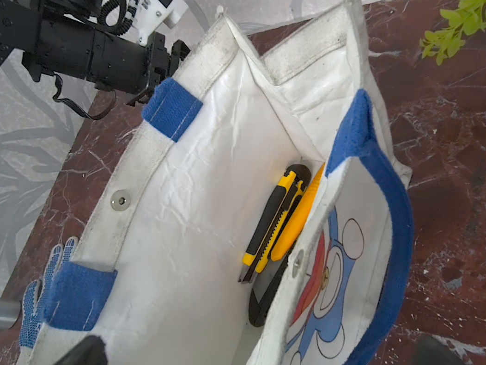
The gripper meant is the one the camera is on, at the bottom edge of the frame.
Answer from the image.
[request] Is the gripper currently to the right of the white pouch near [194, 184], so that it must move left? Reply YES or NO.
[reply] YES.
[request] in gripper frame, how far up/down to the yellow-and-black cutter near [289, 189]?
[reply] Down: 10.7cm.
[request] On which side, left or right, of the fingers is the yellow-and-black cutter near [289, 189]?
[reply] Right.
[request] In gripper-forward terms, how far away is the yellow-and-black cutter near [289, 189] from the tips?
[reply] 28.3cm.
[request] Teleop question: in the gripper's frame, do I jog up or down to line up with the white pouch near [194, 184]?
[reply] Down.
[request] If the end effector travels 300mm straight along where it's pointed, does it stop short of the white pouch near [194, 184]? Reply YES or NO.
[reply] NO.
